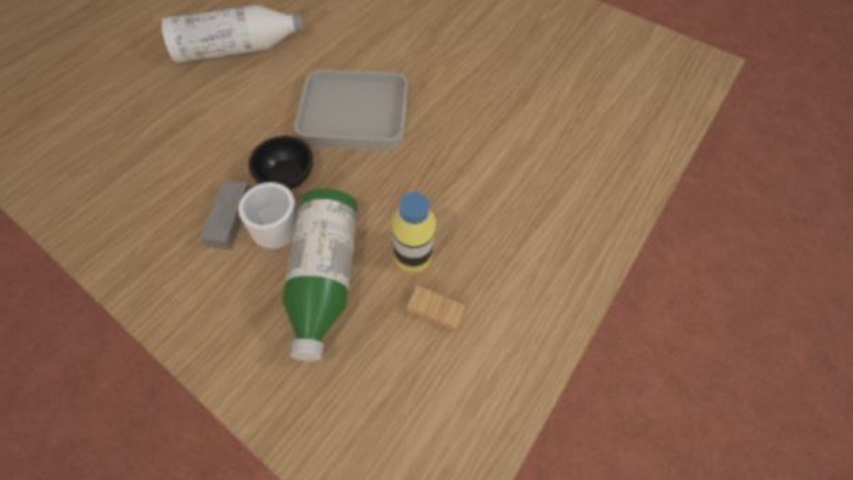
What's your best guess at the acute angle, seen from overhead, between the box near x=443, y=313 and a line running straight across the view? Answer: 23°
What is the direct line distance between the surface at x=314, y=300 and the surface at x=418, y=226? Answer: 12 centimetres
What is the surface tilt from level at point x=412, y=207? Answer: 0°
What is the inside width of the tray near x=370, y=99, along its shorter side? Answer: 12 centimetres
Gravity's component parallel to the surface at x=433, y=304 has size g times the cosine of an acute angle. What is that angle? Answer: 90°
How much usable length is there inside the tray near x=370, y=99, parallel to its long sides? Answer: 14 centimetres
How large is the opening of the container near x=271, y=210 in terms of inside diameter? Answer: 5 centimetres
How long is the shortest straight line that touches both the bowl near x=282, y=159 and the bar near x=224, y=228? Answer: 1 centimetre
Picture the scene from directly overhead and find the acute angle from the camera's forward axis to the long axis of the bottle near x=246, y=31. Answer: 72°
